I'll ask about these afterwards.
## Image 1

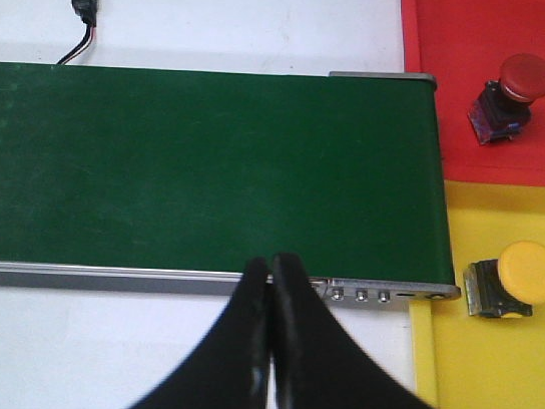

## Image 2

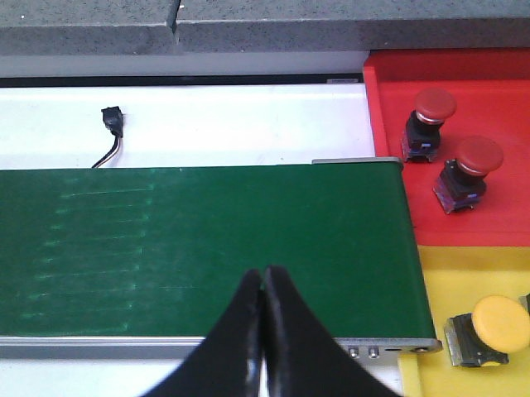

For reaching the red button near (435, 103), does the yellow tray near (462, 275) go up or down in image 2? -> up
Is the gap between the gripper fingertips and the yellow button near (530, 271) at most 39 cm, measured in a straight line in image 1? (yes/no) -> yes
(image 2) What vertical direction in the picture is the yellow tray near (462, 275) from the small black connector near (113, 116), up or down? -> down
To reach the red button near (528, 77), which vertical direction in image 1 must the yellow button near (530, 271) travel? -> up
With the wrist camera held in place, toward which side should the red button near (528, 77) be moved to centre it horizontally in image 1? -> left
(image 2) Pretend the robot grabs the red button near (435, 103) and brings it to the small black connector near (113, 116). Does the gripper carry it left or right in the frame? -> left
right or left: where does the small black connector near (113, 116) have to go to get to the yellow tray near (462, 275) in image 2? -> right
